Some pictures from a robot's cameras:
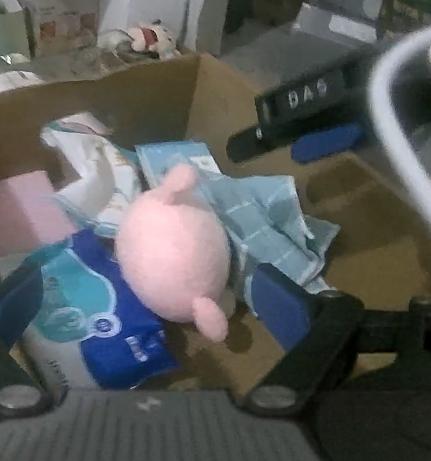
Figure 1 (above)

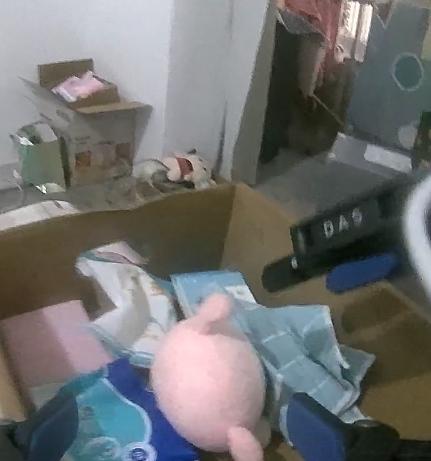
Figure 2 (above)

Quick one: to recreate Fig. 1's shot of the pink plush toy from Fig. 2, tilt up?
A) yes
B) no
B
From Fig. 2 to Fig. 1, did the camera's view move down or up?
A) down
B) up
A
